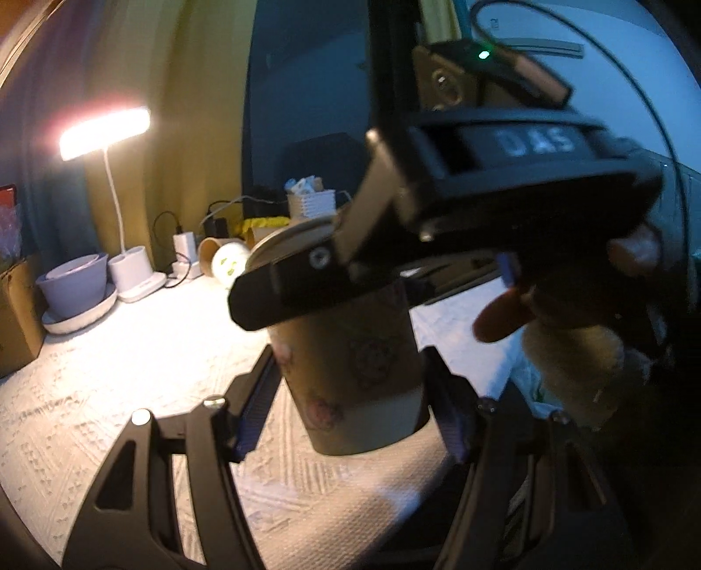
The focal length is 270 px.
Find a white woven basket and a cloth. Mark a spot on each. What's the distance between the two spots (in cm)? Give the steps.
White woven basket: pixel (315, 204), depth ≈ 63.1 cm
Cloth: pixel (171, 349), depth ≈ 24.4 cm
Gap in the image plane ≈ 28.9 cm
Depth gap = 63.1 - 24.4 = 38.7 cm
Total distance = sqrt(gap in the image plane^2 + depth gap^2) = sqrt(28.9^2 + 38.7^2) = 48.3 cm
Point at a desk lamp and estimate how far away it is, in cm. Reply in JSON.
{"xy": [135, 279], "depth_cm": 38.8}
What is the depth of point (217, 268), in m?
0.368
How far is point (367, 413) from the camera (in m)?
0.085
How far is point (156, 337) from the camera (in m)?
0.263
